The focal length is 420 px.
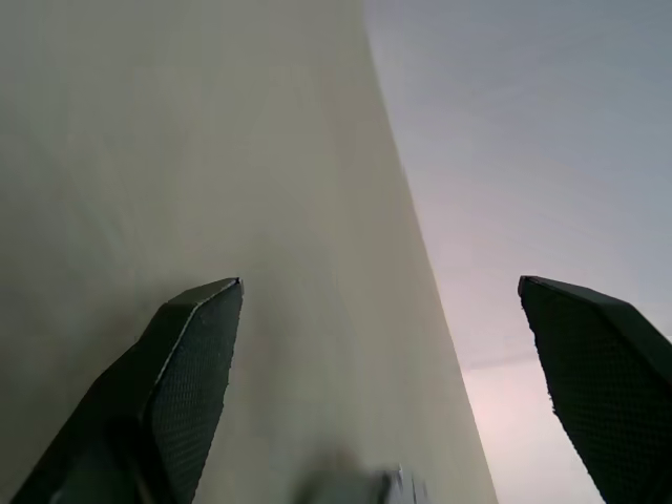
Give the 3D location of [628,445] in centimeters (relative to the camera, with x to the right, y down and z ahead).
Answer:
(4.7, 3.1, 6.4)

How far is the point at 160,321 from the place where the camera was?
69 millimetres

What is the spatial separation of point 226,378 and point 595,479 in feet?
0.25

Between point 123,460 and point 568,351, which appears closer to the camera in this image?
point 123,460

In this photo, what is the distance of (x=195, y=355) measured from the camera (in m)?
0.07

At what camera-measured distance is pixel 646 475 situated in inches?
2.40

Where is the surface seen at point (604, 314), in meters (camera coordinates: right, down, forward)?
(0.047, 0.010, 0.071)

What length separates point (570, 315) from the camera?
0.260 ft

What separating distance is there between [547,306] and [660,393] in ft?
0.10

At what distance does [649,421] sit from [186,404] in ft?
0.24

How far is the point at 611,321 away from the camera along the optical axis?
0.226 feet

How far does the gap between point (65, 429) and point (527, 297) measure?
0.10 meters

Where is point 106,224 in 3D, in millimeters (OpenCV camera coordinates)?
(-52, -7, 91)

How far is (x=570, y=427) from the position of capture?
80 millimetres

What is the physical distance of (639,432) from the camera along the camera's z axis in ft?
0.20

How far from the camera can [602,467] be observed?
7.1cm

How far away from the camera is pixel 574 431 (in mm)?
79

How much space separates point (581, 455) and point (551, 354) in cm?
2.0

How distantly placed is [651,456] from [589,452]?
0.051ft
